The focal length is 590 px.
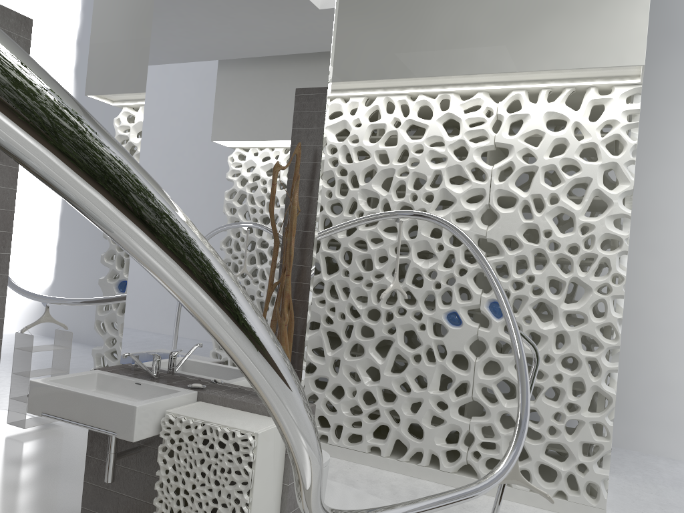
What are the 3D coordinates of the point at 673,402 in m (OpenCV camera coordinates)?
(3.35, 1.47, 5.98)

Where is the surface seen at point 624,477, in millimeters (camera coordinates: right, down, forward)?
(2492, 1950, 5217)

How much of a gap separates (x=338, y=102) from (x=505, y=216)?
1.78 m

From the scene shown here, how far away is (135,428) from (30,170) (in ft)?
7.37

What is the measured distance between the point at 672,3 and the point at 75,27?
884 centimetres

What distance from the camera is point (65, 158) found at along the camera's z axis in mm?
404

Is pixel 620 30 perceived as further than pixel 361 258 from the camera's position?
No

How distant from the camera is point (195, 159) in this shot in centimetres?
301

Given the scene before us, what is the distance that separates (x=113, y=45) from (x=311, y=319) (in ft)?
11.0

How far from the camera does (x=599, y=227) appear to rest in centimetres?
427

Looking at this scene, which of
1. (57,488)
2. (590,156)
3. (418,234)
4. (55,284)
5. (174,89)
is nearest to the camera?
(174,89)

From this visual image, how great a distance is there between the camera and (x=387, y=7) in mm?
4615

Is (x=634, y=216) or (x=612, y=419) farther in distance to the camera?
(x=634, y=216)

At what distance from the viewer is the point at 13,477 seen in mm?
3686

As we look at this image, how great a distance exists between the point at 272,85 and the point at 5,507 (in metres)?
2.72

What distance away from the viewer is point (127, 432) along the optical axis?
2440mm

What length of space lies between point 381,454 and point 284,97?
3238 millimetres

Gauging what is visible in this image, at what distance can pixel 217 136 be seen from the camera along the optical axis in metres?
2.96

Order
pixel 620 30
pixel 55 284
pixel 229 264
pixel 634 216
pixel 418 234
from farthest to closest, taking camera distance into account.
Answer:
1. pixel 55 284
2. pixel 634 216
3. pixel 418 234
4. pixel 620 30
5. pixel 229 264

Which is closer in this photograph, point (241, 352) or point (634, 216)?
point (241, 352)

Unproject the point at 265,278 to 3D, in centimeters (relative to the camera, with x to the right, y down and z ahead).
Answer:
(-36, 11, 280)

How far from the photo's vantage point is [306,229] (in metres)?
2.72

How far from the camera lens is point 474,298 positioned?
182 inches
